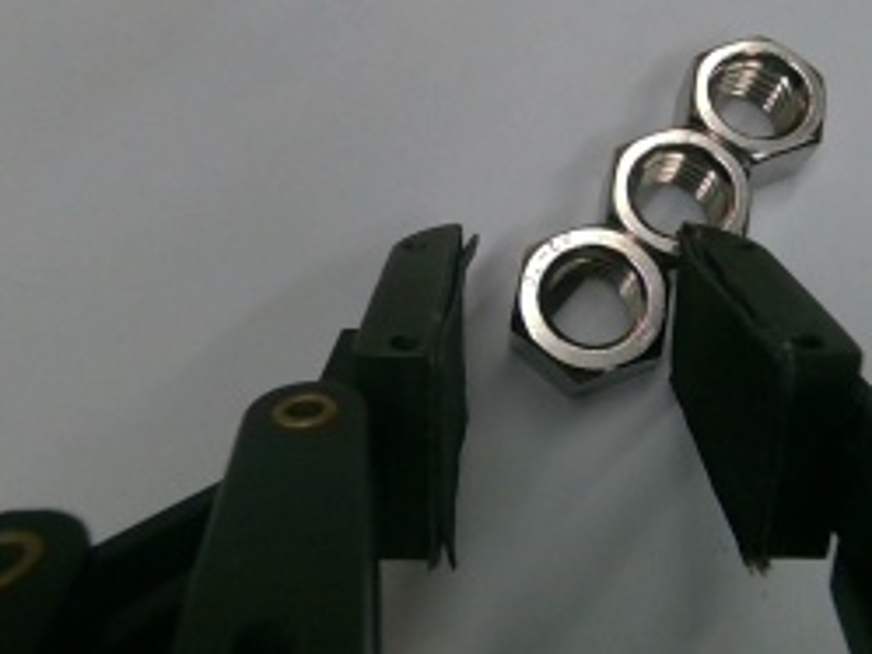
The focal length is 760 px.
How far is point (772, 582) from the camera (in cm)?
10.4
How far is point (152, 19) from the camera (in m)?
0.134
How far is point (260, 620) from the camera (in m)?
0.048
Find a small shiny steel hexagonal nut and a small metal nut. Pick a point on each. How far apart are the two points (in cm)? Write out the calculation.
Small shiny steel hexagonal nut: at (583, 253), depth ≈ 10.6 cm
Small metal nut: at (677, 159), depth ≈ 11.9 cm
Gap across the image ≈ 2.2 cm
Depth gap = 11.9 − 10.6 = 1.3 cm
Total distance = √(gap across the image² + depth gap²) = √(2.2² + 1.3²) = 2.6 cm
